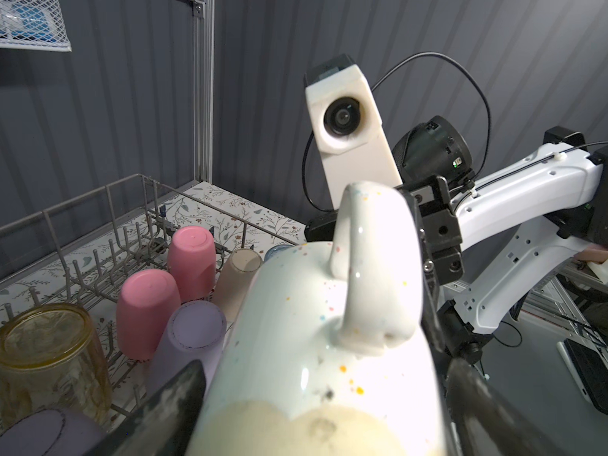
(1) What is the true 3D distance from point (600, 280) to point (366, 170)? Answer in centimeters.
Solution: Around 134.5 cm, point to point.
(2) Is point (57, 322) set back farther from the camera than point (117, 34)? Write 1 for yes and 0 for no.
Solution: 0
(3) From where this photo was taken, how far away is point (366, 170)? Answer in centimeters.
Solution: 15.9 cm, roughly.
